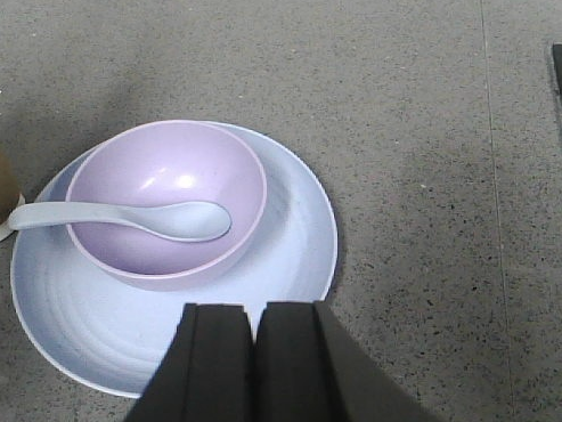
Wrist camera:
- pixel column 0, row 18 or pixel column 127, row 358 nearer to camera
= pixel column 127, row 358
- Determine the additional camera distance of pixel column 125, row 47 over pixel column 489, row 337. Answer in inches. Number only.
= 7.3
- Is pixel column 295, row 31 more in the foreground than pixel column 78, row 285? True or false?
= false
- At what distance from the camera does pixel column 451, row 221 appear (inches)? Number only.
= 16.9
